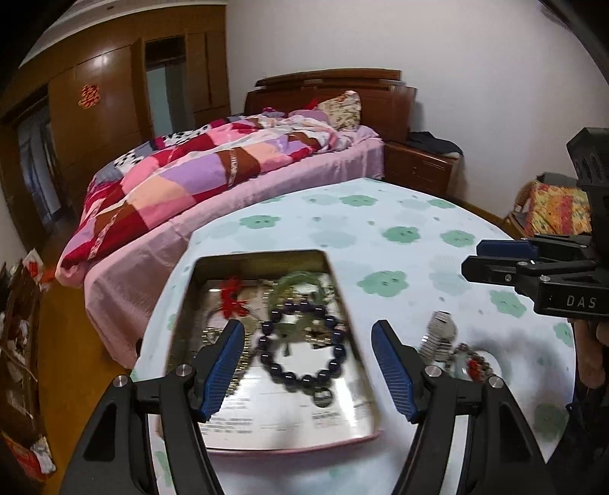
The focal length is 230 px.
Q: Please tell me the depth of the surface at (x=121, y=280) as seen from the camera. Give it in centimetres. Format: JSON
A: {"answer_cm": 59.0}
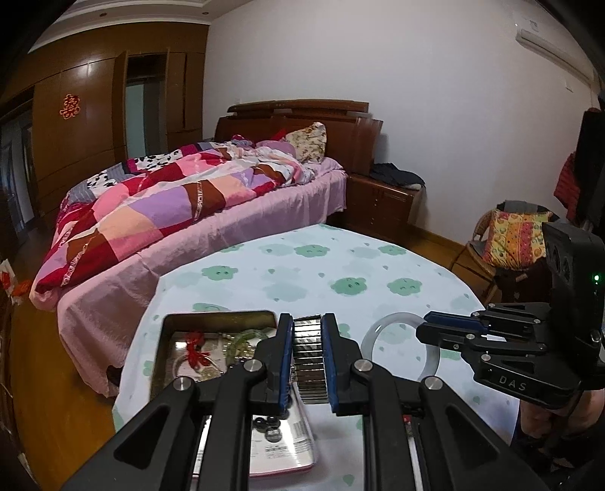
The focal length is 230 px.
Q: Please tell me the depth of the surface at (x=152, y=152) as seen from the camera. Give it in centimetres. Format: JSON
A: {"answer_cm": 274.1}
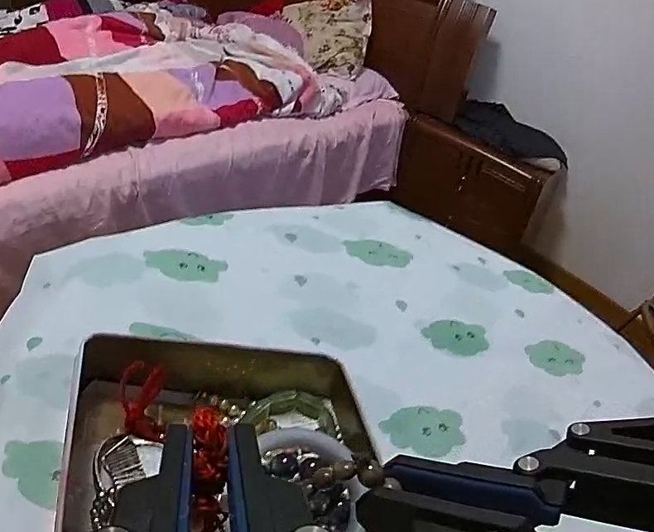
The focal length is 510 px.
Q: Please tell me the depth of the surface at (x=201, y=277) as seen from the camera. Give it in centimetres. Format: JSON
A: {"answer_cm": 39.2}
